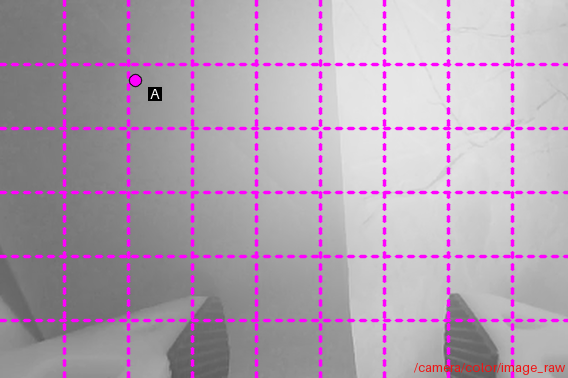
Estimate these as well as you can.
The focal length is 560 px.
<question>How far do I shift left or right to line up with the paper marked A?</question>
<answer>1.1 in to the left.</answer>
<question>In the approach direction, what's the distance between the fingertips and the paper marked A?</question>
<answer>0.3 in.</answer>
